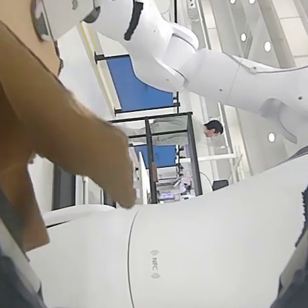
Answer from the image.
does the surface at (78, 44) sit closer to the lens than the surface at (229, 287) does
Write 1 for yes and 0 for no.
0
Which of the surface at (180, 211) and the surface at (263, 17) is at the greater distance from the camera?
The surface at (263, 17).
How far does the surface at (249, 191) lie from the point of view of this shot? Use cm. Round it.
47 centimetres.
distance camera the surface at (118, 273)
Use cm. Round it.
48 centimetres.
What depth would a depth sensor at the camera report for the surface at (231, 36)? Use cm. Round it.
627 centimetres.
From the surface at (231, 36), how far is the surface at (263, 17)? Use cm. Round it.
72 centimetres.
